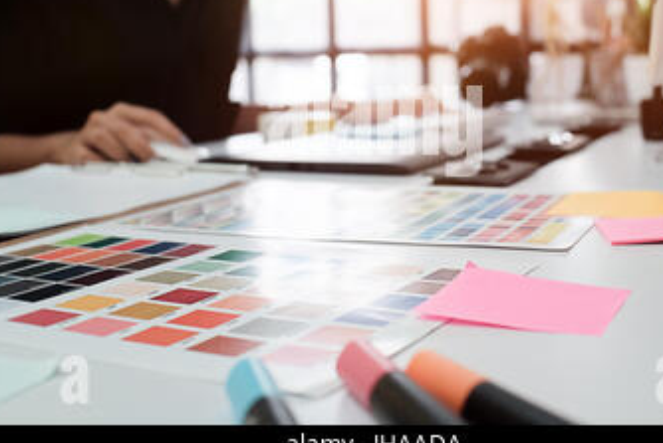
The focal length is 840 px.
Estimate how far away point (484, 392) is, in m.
0.35
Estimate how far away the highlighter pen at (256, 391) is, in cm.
35.9
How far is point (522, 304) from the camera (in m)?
0.54
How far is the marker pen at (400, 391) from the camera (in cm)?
36.1
